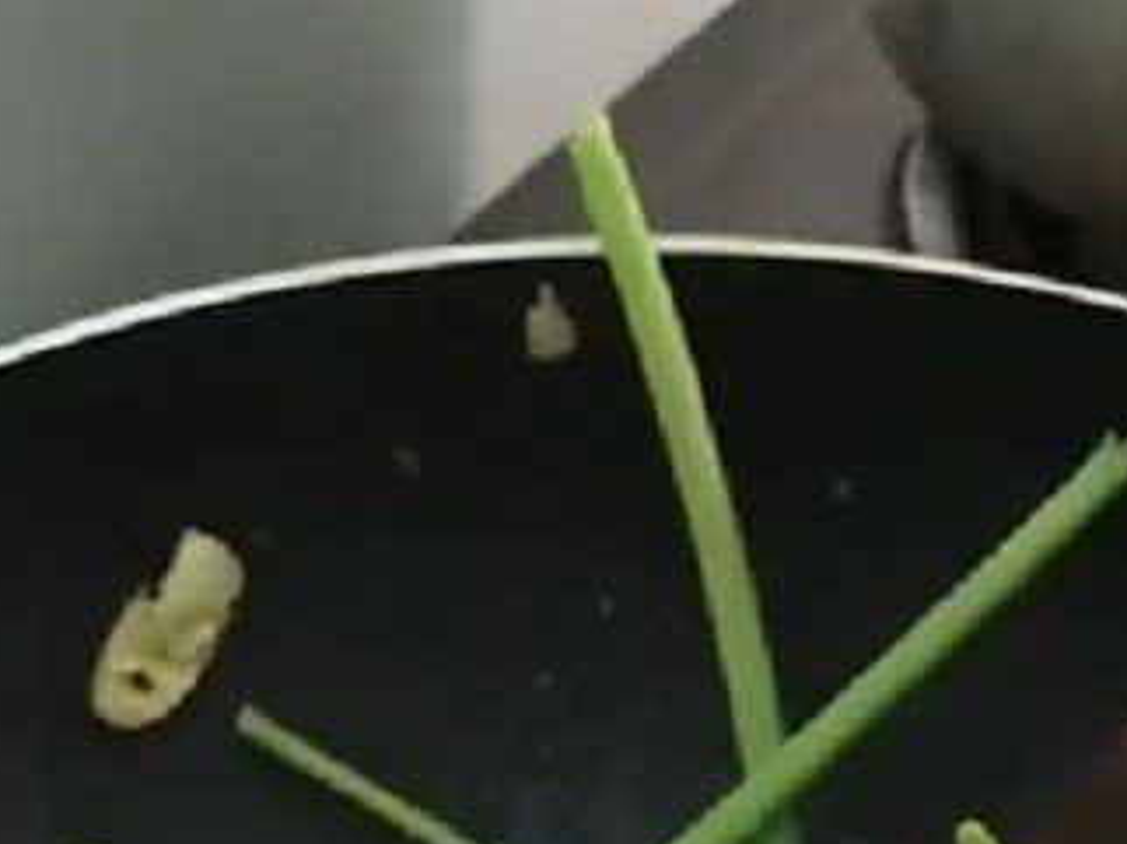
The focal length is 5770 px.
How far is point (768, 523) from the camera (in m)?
0.691
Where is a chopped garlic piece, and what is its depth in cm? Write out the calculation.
Location: (166, 635)
Opposite edges: (110, 726), (225, 548)
Apparent size = sqrt((225 - 110)^2 + (726 - 548)^2) = 212 px
Physical size ≈ 2.5 cm
Distance = focal length * physical size / apparent size = 5770 * 2.5 / 212 = 68.0 cm
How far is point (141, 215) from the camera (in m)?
0.839
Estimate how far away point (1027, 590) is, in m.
0.675
